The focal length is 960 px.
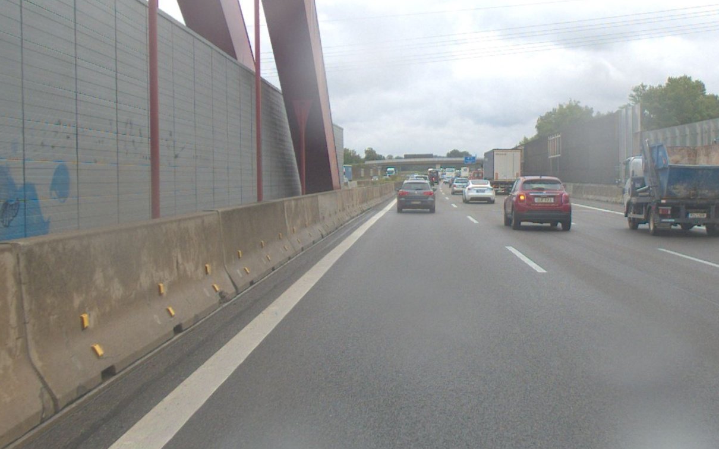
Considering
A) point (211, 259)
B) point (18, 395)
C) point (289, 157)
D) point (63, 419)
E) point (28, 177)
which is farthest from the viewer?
point (289, 157)

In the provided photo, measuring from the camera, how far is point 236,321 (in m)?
10.4

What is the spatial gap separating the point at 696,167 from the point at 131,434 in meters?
21.7

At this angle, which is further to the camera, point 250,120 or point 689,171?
point 250,120

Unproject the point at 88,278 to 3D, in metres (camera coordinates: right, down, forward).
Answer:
(-1.94, 0.37, 7.12)

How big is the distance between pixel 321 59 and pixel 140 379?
27332 millimetres

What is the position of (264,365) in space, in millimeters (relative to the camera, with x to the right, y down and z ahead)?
(-780, 1104, 8051)

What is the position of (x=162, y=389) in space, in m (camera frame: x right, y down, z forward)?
(-1.40, 1.12, 7.02)

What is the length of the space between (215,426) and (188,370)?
5.53 feet

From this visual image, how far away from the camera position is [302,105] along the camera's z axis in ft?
112

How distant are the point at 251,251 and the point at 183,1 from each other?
17275mm

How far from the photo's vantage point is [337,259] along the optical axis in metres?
17.9

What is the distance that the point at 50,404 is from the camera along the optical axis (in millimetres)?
5930

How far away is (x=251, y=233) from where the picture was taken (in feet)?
45.6

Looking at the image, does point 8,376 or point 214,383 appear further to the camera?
point 214,383

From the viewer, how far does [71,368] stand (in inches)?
253

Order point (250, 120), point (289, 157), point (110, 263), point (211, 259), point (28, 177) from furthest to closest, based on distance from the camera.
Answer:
point (289, 157)
point (250, 120)
point (28, 177)
point (211, 259)
point (110, 263)

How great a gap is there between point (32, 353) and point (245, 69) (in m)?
23.6

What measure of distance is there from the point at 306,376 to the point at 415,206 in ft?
112

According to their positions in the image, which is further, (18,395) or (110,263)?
(110,263)

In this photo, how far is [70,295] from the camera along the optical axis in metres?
6.81

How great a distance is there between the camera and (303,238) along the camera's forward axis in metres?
19.4

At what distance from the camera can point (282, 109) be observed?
36980mm
